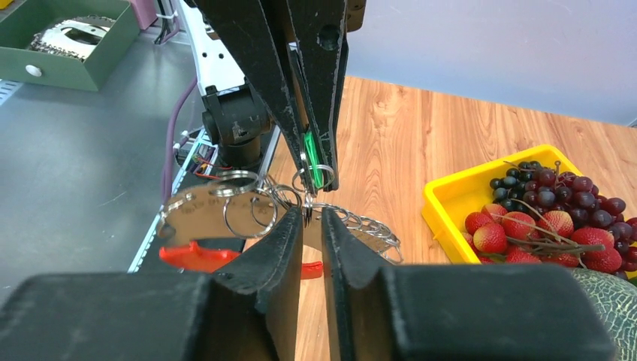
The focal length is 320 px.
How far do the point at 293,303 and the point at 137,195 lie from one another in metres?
0.441

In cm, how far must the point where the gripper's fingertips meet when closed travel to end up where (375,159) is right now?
40.7

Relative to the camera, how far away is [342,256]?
0.289 ft

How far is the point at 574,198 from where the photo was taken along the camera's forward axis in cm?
41.3

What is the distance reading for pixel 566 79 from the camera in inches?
24.46

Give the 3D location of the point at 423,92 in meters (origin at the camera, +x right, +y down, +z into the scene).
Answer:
(0.216, -0.171, 0.643)

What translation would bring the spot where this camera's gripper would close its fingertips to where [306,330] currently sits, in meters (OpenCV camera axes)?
(-0.004, 0.165, 0.237)

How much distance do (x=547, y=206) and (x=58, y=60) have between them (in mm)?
769

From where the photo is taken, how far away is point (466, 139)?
579mm

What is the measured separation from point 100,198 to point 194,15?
0.291 m

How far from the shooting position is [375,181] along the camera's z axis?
20.24 inches

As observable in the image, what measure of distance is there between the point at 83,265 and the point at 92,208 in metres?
0.083

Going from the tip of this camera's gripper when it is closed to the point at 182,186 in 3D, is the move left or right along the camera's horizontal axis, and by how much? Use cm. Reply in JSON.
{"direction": "left", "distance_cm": 19.1}

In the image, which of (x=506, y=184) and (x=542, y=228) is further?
(x=506, y=184)

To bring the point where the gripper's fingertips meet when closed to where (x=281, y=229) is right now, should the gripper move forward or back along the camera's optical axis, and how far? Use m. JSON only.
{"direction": "back", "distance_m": 0.035}

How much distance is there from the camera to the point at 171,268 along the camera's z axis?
1.342ft

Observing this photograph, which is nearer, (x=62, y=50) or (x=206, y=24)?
(x=206, y=24)

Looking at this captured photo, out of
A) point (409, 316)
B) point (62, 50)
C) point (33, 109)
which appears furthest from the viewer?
point (62, 50)

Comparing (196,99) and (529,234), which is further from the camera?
(196,99)

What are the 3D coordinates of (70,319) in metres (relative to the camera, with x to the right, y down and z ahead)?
(-0.024, 0.014, 0.031)

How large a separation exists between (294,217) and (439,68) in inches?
24.88

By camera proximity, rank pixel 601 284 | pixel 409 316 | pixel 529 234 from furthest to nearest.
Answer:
pixel 529 234 → pixel 601 284 → pixel 409 316

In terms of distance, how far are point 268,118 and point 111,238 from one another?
10.39 inches

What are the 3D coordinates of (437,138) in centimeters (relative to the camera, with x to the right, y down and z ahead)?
(21.9, -7.3, 57.7)

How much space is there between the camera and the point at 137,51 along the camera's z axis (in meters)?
0.639

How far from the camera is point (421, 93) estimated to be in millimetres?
641

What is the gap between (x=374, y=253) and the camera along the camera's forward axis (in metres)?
0.092
